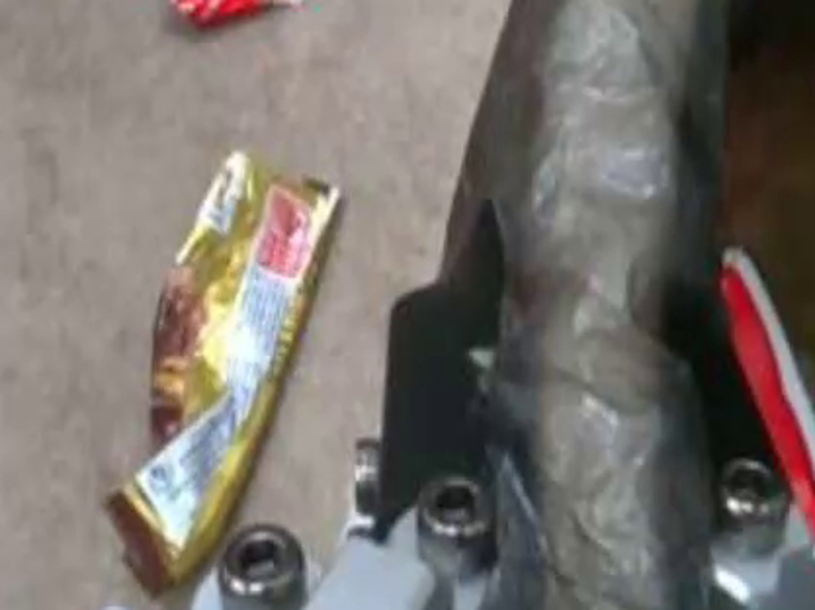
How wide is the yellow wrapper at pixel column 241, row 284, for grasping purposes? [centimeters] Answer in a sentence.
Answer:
The true width of the yellow wrapper at pixel column 241, row 284 is 6.2cm.
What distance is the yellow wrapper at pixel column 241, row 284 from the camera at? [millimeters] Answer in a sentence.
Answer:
From where the picture was taken, the yellow wrapper at pixel column 241, row 284 is about 496mm away.
